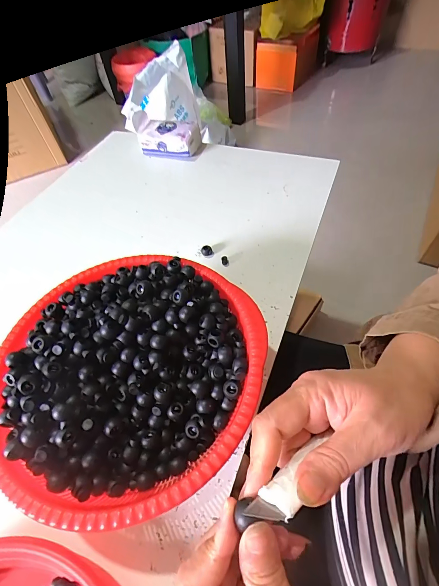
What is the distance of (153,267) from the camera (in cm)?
31.0

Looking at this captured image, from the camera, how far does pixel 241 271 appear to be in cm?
41.9

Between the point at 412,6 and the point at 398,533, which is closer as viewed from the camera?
the point at 398,533

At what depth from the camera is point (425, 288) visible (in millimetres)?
281

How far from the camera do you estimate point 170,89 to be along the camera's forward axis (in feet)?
3.910

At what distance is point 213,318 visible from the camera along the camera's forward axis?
0.272 metres

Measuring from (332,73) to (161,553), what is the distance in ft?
7.257

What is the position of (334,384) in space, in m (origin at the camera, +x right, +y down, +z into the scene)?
(0.069, 0.055, 0.180)

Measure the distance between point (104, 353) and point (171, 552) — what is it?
0.174 m

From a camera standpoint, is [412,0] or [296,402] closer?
[296,402]

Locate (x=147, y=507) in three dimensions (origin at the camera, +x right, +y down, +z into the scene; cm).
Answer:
(-4.7, 14.1, 19.7)

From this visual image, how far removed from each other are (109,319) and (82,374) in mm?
51

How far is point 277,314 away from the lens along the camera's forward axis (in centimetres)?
37.4

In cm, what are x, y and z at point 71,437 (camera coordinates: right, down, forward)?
(-11.4, 11.1, 23.1)

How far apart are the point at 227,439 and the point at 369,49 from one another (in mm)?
2252

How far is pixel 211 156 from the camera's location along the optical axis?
0.586 m

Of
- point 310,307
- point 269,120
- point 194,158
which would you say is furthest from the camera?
point 269,120

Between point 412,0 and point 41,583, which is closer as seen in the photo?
point 41,583

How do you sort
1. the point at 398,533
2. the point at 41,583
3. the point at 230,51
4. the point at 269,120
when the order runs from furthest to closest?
the point at 269,120, the point at 230,51, the point at 41,583, the point at 398,533

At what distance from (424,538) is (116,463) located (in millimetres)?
229

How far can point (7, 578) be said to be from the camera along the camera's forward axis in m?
0.245

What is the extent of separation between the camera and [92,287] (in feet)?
0.994

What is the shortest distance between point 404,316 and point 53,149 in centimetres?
169.2
